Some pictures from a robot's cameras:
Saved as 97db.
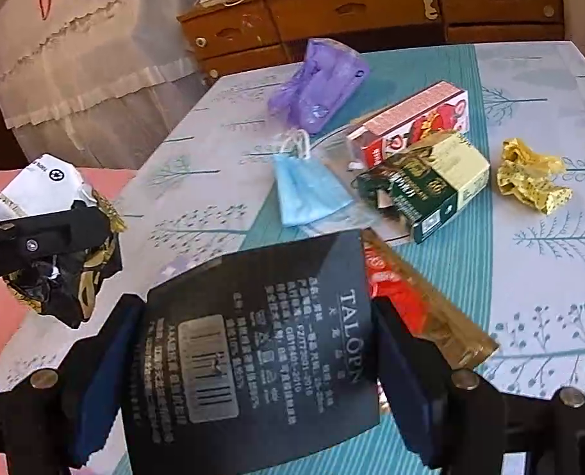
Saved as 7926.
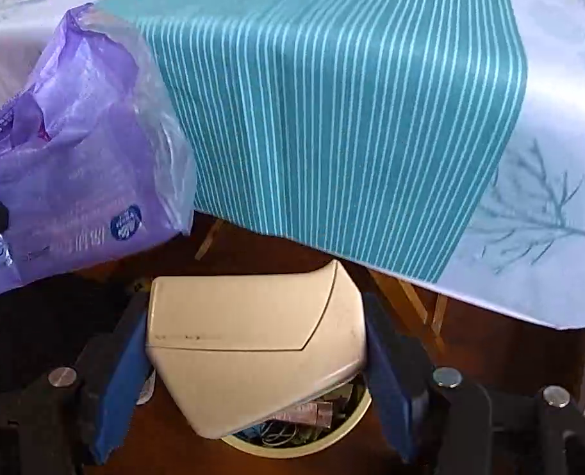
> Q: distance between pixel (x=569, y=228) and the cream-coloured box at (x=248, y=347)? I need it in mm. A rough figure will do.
170 mm.
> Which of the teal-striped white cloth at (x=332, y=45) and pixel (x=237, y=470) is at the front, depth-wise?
The teal-striped white cloth at (x=332, y=45).
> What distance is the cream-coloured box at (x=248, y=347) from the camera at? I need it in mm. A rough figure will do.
103 mm.
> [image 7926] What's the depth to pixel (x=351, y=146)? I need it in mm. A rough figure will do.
185 mm.
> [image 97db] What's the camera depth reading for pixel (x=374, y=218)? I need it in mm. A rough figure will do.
355 mm.
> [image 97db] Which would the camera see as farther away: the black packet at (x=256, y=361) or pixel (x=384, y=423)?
Pixel (x=384, y=423).
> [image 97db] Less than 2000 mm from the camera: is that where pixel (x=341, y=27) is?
Yes.
